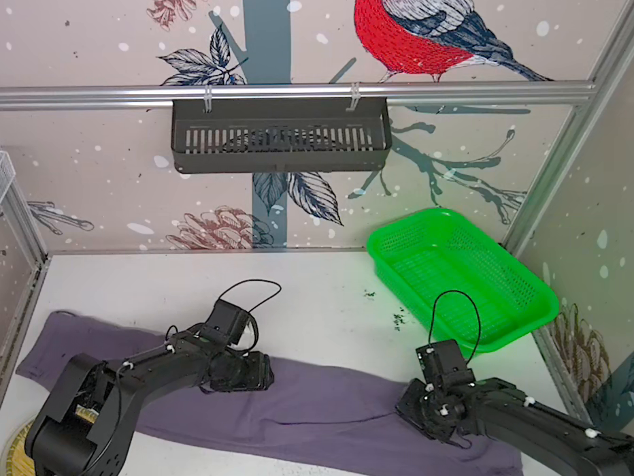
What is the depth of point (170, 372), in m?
0.64
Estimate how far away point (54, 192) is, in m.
1.17
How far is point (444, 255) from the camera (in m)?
1.22
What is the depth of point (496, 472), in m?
0.87
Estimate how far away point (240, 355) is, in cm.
85.8
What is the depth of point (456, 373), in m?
0.74
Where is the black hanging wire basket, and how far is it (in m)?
(282, 134), 1.089 m
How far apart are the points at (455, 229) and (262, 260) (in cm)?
47.8
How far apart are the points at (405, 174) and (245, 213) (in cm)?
38.7
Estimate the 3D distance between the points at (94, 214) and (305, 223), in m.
0.52
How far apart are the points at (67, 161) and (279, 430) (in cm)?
74.4
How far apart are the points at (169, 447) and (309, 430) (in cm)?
26.3
